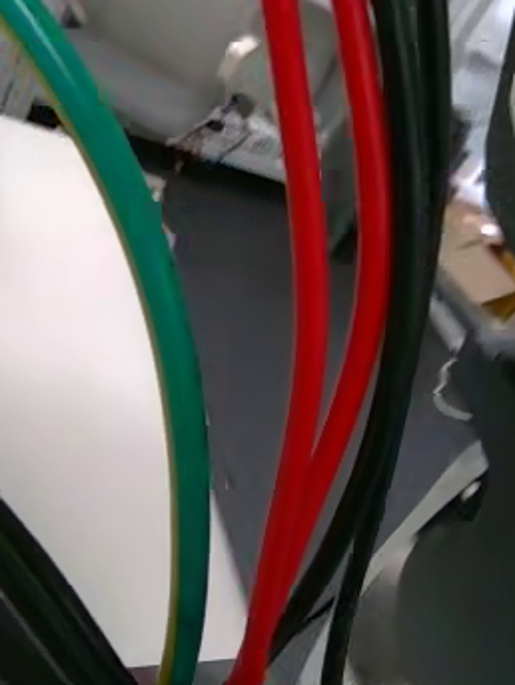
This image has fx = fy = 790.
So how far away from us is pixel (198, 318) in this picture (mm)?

2231 mm

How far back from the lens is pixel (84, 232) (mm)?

826 mm

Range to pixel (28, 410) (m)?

0.568 m

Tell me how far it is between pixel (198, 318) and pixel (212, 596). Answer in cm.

174.0 cm

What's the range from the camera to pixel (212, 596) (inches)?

20.2 in

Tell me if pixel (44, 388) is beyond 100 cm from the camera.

No

